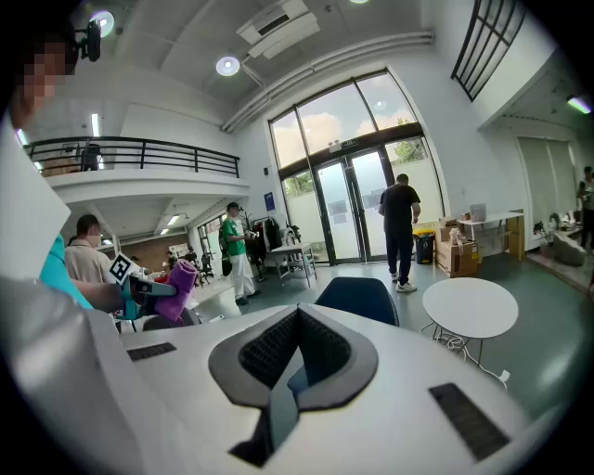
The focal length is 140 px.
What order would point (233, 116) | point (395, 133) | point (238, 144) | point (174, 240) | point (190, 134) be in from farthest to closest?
point (174, 240)
point (238, 144)
point (233, 116)
point (190, 134)
point (395, 133)

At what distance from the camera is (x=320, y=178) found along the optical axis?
311.0 cm

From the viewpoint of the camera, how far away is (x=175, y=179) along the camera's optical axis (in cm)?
218.5

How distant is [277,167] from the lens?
3.508 meters

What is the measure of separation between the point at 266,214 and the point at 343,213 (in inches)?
76.77

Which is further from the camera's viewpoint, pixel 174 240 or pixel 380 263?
pixel 174 240

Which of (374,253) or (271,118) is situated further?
(271,118)

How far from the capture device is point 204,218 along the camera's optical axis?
16.904 feet

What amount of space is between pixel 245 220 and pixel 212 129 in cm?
301.3

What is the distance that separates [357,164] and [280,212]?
6.702 feet

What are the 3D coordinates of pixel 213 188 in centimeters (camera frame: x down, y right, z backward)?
(-111.6, -207.6, -293.8)

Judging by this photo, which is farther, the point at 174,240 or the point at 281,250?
the point at 174,240

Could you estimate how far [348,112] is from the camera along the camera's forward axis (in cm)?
248.0

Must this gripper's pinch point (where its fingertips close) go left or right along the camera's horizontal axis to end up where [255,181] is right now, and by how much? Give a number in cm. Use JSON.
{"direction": "left", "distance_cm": 122.2}

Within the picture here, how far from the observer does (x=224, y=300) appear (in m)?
2.531

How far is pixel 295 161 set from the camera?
10.705 ft

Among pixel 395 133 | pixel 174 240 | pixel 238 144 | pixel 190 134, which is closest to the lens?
pixel 395 133

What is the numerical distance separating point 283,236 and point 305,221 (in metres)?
0.729

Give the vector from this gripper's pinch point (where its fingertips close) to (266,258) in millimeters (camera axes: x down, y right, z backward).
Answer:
(575, -906, -3649)

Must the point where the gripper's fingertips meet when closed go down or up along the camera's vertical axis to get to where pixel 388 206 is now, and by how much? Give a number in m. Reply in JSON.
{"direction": "up", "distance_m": 0.428}

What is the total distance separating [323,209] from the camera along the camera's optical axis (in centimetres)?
317.9

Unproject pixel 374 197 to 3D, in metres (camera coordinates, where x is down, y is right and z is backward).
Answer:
(-0.790, 1.527, -2.633)

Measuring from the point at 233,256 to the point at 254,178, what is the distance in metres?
2.341

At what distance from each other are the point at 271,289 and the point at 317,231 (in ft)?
5.581

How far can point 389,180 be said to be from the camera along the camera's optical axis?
2.412m

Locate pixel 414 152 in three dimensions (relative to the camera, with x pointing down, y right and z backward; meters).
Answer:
(-1.645, 2.262, -2.072)

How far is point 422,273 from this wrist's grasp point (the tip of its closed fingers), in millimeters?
2691
